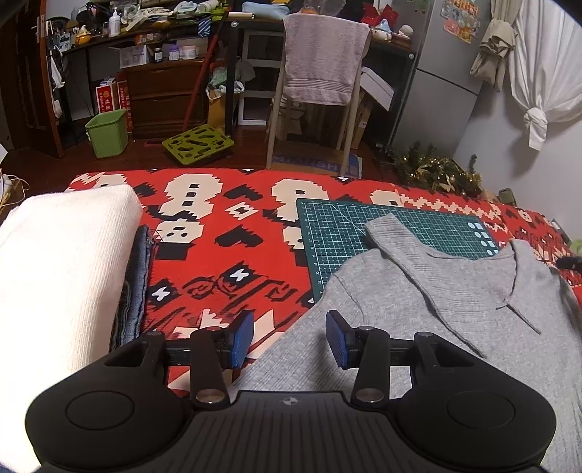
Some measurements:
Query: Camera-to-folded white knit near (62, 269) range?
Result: 12.1cm
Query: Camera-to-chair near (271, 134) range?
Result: 117.5cm
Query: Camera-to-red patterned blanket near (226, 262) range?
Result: 23.8cm
